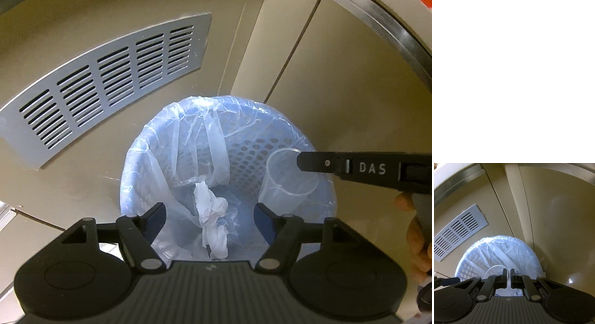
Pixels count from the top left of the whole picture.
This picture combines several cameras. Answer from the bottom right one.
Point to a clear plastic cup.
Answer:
(494, 269)

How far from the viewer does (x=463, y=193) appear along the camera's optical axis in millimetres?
181

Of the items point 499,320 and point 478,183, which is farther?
point 478,183

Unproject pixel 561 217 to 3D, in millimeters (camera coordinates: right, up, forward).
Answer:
(79, 44, 138)

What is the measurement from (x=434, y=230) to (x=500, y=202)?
0.21 meters

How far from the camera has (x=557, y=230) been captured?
0.17 metres

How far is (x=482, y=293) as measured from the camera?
0.06m

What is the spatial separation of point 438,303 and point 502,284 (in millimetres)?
65

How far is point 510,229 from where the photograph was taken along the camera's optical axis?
35.1cm

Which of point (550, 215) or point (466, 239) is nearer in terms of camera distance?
point (550, 215)

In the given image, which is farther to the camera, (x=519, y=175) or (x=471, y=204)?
(x=471, y=204)

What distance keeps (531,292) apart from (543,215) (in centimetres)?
16.6

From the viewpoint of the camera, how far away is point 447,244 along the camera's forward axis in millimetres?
242

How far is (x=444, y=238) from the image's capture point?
22.4cm

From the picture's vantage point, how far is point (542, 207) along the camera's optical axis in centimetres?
17.2

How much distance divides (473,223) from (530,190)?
0.18m

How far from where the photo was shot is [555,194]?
0.12 meters

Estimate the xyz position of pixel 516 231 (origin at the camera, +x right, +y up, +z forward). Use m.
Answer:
(0.007, 0.050, 0.374)
